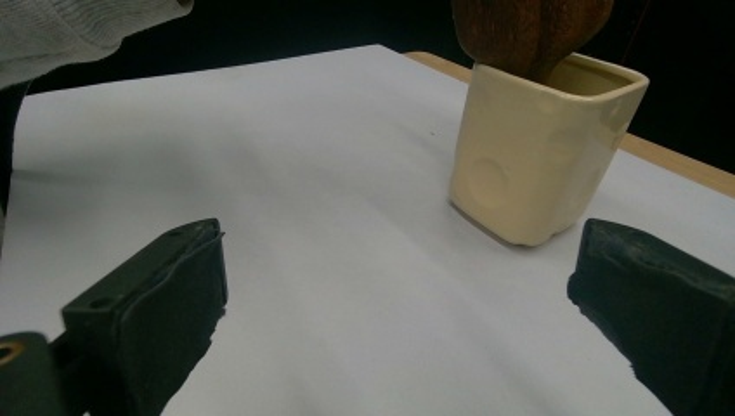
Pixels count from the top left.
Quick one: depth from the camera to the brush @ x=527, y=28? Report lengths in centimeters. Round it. Depth: 21 cm.
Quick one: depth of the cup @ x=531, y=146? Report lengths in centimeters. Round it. Depth: 21 cm.
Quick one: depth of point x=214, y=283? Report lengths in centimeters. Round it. Depth: 8 cm.
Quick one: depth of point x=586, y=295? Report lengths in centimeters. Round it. Depth: 8 cm.
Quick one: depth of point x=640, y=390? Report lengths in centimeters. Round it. Depth: 18 cm.
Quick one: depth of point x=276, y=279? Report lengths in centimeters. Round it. Depth: 23 cm.
